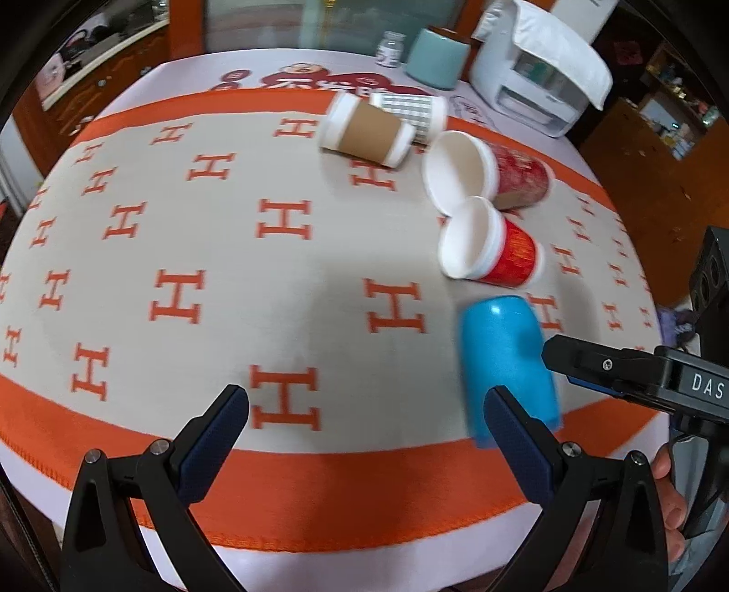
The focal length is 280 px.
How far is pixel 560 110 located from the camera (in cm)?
39.5

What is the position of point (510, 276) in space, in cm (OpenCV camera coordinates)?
(12.4, -2.8, 21.1)

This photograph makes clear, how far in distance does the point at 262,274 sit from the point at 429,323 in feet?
0.451

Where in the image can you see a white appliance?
[533, 82]

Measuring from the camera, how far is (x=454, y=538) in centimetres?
16.0

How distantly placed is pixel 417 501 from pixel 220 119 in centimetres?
46.0

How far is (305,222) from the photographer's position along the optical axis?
0.233 metres

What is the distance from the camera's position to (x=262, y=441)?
0.539ft

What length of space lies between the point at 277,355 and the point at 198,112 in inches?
14.39

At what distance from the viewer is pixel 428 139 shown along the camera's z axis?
0.281m

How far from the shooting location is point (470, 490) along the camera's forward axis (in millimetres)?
177

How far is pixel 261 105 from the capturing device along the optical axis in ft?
0.965

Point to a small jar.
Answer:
(390,47)

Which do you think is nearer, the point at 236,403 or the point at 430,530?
the point at 236,403

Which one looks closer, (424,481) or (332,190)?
(424,481)

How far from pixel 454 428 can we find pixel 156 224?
0.315 meters

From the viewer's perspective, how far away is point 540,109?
0.416 meters

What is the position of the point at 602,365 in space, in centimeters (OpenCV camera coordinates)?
(11.1, 2.6, 9.3)

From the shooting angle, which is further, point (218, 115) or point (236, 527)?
point (218, 115)

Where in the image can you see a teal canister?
(434, 63)
